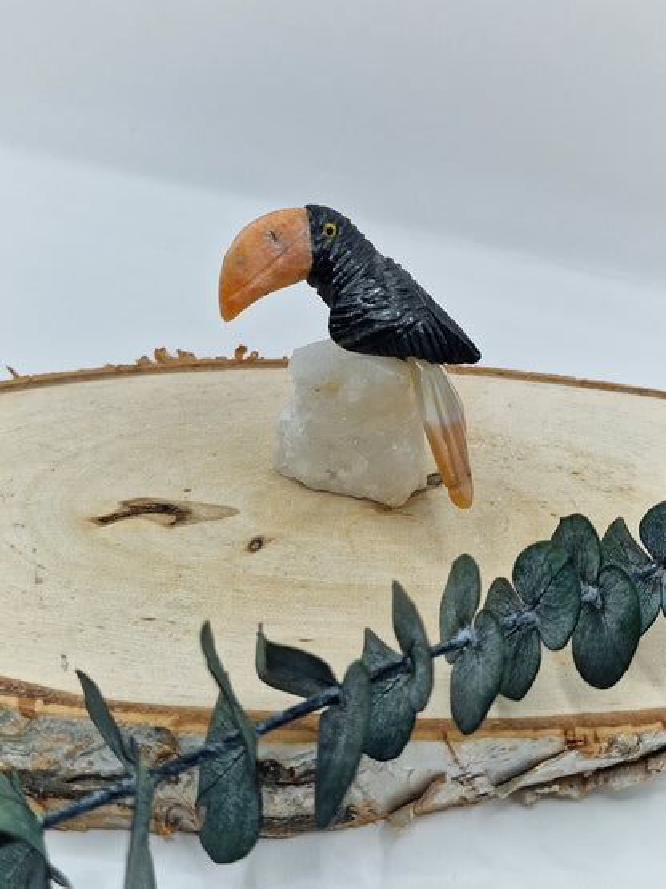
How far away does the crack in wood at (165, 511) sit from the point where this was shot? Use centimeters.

30.7 cm or so.

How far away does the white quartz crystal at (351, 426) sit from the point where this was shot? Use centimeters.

31.5 cm or so.

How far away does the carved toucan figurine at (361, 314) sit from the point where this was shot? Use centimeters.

30.5 cm or so.

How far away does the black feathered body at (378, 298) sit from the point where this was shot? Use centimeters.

30.6 cm or so.

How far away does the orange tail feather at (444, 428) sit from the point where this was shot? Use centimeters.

30.6 cm or so.

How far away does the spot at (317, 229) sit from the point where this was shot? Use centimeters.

31.0 cm or so.

